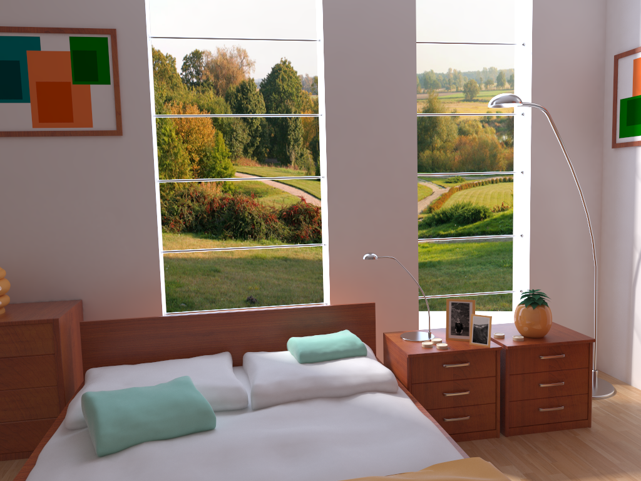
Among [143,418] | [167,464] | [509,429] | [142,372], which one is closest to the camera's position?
[167,464]

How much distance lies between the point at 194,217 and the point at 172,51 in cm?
142

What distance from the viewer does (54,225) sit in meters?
2.77

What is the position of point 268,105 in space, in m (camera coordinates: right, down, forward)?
(-0.47, -1.20, 4.95)

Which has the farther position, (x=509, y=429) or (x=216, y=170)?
(x=216, y=170)

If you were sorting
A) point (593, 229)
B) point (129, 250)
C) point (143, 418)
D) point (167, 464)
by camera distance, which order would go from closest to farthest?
point (167, 464) < point (143, 418) < point (129, 250) < point (593, 229)

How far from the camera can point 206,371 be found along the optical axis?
7.81ft

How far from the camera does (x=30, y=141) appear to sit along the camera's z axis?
2.71 meters

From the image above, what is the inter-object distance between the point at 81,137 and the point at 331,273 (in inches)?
57.2

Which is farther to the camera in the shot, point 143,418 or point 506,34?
point 506,34

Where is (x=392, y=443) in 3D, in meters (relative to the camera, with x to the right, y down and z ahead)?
(0.24, 0.68, 1.85)

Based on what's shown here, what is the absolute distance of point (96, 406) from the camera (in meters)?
1.89

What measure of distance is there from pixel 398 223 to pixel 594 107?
4.44ft

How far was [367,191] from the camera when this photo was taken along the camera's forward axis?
3033 millimetres

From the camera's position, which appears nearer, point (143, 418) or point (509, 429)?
point (143, 418)

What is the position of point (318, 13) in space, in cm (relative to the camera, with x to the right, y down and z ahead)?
(-1, -123, 300)

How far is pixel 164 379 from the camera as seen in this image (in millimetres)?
2286

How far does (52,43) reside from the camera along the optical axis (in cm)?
268

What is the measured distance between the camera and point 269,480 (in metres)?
1.61

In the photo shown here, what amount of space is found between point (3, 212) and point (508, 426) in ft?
8.57

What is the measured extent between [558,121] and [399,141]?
96cm

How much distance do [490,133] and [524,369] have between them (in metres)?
2.95

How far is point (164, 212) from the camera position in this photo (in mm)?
4815
